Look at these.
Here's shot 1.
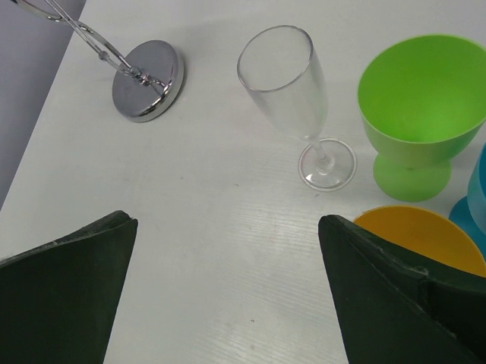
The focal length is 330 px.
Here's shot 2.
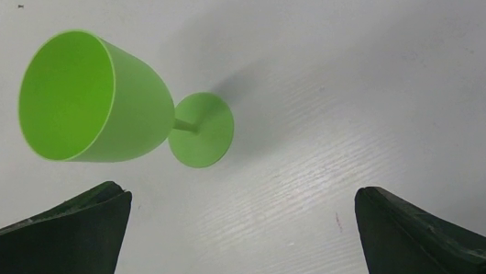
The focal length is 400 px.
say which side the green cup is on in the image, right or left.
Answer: Left.
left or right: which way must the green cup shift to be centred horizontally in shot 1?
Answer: Left.
